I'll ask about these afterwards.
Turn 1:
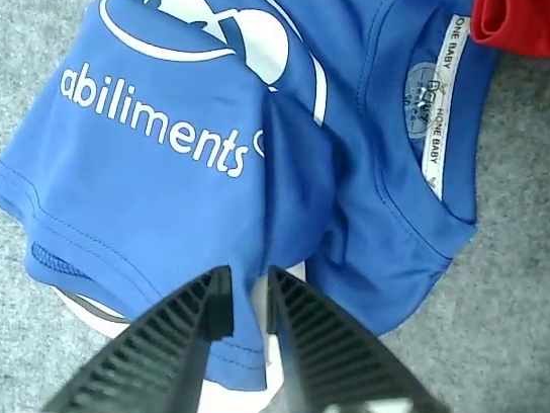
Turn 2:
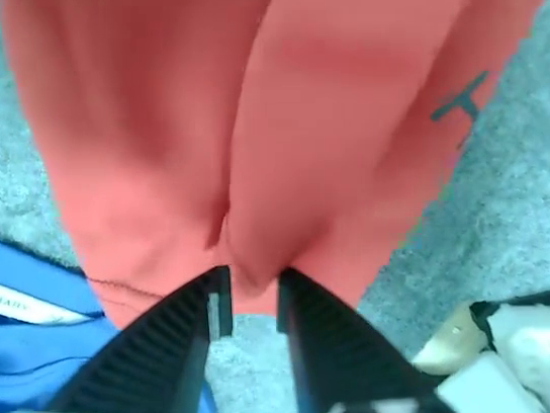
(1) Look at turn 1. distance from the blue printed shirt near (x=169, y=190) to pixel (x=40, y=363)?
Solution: 17.3 cm.
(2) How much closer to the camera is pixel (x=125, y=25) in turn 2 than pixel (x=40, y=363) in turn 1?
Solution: 16.6 cm.
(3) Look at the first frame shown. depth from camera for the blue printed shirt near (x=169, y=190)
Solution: 21.2 cm.
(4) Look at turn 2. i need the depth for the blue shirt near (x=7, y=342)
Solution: 17.1 cm.
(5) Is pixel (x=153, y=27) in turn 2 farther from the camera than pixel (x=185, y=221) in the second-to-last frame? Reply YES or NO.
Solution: NO.
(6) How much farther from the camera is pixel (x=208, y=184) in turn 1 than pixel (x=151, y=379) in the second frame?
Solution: 11.0 cm.
